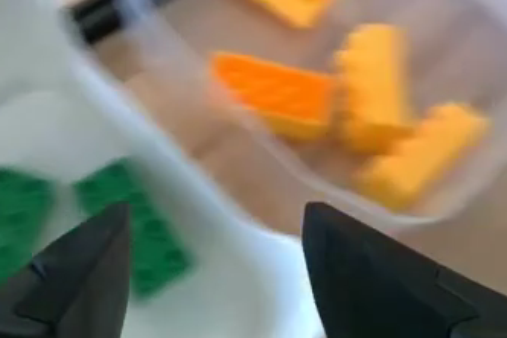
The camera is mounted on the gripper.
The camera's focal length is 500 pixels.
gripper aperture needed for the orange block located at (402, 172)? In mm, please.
24mm.
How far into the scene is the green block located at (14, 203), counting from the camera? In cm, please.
23.7cm.
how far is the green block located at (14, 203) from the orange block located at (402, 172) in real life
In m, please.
0.188m.
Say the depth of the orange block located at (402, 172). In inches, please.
9.4in.
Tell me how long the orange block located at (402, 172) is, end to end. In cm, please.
6.9cm.
